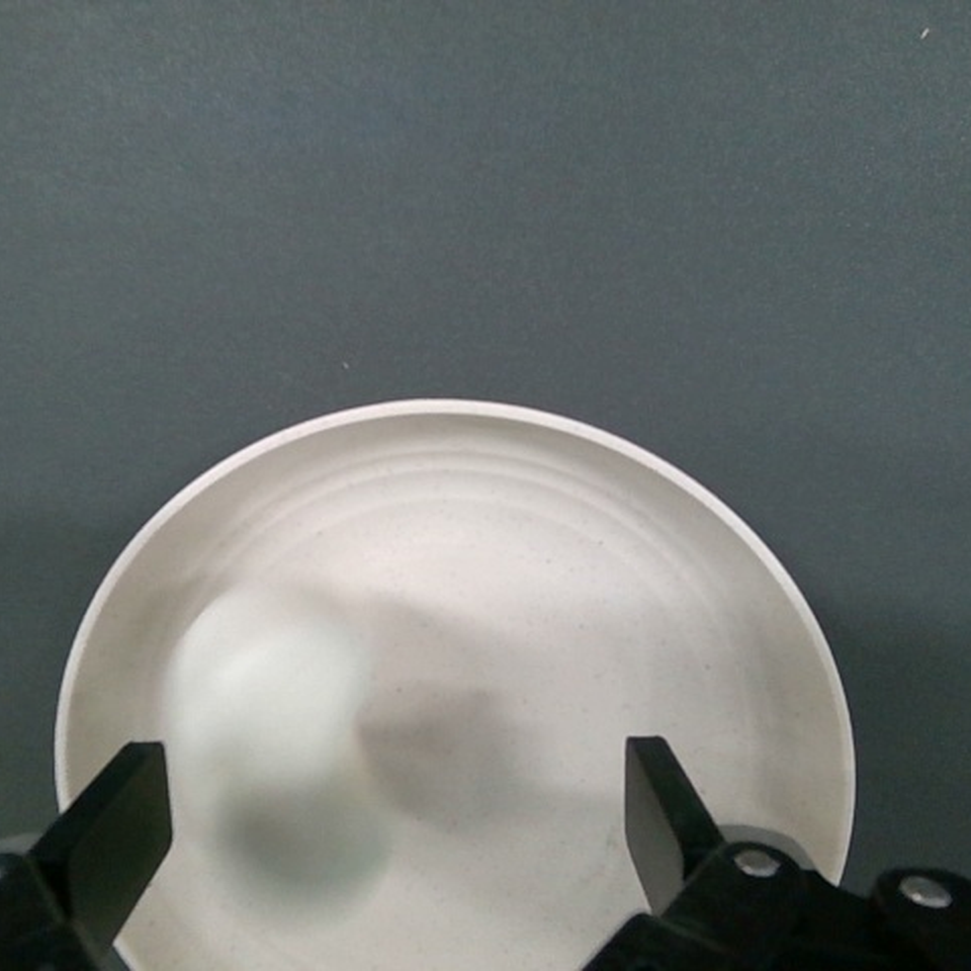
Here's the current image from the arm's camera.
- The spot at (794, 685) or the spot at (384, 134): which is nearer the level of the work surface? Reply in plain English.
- The spot at (384, 134) is lower.
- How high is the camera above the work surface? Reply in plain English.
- The camera is at 0.203 meters.
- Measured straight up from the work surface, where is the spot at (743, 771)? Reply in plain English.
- Its height is 0.015 meters.
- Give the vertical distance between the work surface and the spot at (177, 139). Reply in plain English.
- Its height is 0.000 meters.
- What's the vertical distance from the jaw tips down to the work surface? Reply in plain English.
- The drop is 0.053 meters.
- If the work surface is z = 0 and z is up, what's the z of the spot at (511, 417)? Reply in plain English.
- It's 0.020 meters up.
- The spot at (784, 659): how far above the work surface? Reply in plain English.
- Its height is 0.022 meters.
